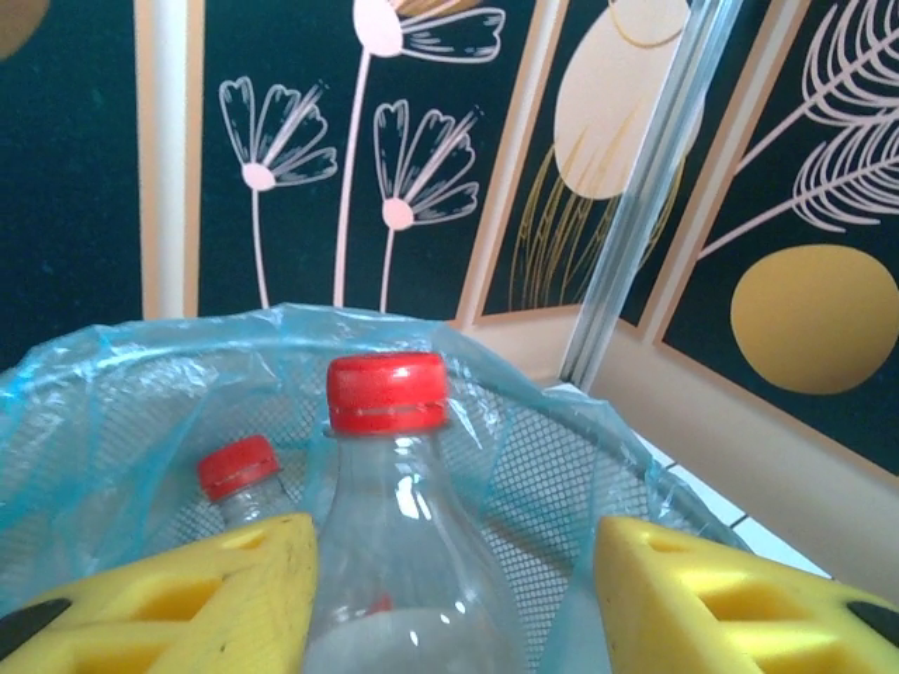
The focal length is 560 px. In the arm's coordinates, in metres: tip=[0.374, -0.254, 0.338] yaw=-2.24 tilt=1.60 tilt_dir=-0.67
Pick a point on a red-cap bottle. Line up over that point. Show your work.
Red-cap bottle: pixel (386, 393)
Where the gripper would land: (415, 669)
Error right in the image ≈ -0.016 m
Error up in the image ≈ 0.035 m
Image right, in the arm's axes = (cos(yaw), sin(yaw)) = (cos(-2.24), sin(-2.24)) = (-0.620, -0.784)
Image up, in the arm's axes = (-sin(yaw), cos(yaw)) = (0.784, -0.620)
Move = error right × image right + error up × image up = -0.016 × (-0.620, -0.784) + 0.035 × (0.784, -0.620) = (0.037, -0.009) m
Target = tip + move = (0.374, -0.254) + (0.037, -0.009) = (0.411, -0.263) m
Distance to move = √(0.037² + (-0.009)²) = 0.038 m
Lined up already (within 0.02 m)? 0.038 ≥ 0.02, so no
